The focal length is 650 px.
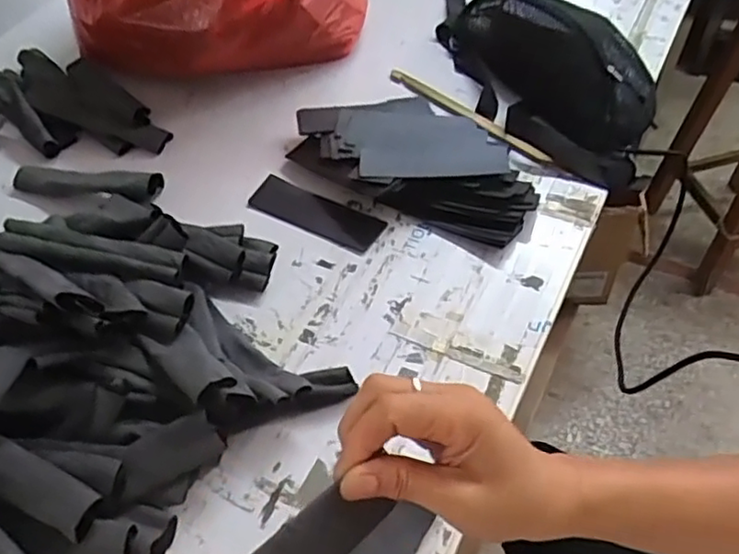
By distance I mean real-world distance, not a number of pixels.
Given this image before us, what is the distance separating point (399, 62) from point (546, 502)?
645 millimetres

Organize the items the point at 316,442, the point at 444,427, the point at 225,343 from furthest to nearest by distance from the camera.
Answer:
the point at 225,343 → the point at 316,442 → the point at 444,427

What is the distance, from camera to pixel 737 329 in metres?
1.425

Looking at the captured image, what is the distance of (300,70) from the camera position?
809 millimetres

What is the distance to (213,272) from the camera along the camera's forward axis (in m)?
0.590

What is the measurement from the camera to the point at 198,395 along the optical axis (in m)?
0.488

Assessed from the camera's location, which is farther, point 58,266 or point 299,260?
point 299,260

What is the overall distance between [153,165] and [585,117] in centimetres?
49.1

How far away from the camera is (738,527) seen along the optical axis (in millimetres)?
358

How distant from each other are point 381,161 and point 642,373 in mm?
1003

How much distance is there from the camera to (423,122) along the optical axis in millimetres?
731

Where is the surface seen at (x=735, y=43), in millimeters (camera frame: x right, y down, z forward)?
(837, -532, 1488)

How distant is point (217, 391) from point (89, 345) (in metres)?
0.124

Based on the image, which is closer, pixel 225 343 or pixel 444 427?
pixel 444 427

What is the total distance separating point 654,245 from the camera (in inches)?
65.82

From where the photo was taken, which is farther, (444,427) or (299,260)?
(299,260)

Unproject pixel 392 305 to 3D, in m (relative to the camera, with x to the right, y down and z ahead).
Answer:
(0.021, 0.027, 0.612)

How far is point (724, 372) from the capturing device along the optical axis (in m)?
1.331

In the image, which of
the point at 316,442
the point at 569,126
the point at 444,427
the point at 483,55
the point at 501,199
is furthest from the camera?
the point at 483,55

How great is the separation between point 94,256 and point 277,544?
37.3cm

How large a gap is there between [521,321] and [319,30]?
0.446 meters

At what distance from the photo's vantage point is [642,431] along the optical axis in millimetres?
1332

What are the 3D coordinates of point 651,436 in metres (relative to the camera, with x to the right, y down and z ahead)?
(0.583, 0.331, 1.326)
